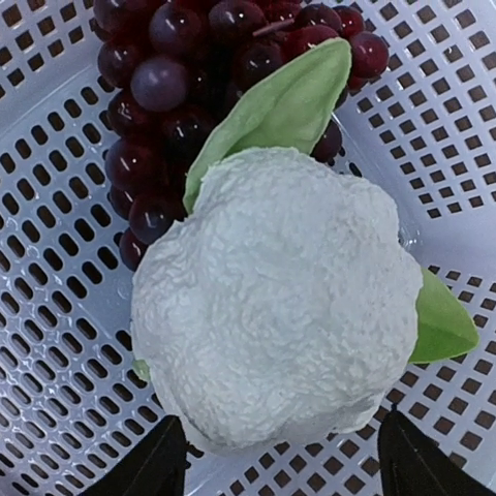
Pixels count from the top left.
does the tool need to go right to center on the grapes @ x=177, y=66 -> no
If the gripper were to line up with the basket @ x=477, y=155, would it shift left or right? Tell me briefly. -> Right for the basket @ x=477, y=155.
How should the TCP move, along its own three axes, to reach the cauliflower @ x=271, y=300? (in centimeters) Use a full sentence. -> Shift 0.3 cm to the left, 4.3 cm up and 0.7 cm forward.
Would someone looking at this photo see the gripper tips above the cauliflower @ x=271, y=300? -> No.
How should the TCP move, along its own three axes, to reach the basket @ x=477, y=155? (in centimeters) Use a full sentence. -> The gripper should go 9.5 cm to the right, 6.8 cm up and 8.9 cm forward.
